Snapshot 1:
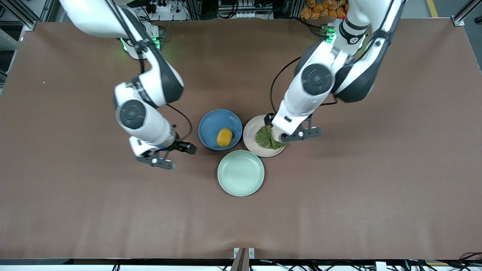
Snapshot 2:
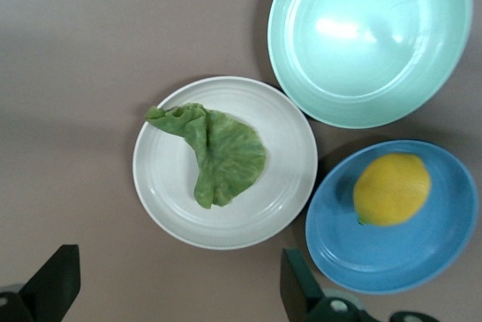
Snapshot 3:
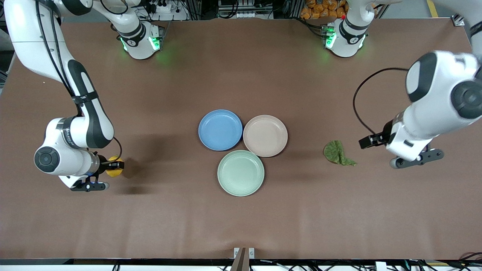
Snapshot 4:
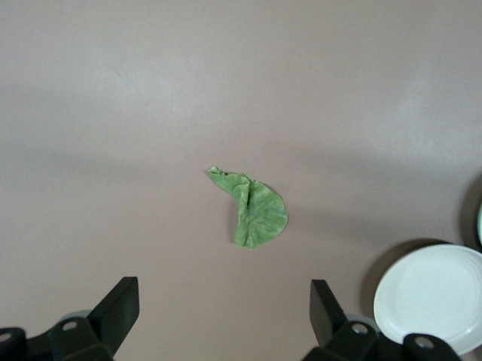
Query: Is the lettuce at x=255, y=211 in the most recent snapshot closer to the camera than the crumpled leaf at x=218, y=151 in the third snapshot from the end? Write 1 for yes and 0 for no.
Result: 0
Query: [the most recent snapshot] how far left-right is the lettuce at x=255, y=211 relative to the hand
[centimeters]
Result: Right by 2.9 cm
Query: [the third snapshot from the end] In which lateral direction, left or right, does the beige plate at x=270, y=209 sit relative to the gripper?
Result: Right
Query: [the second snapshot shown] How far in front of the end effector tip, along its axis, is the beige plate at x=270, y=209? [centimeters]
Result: 23.0 cm
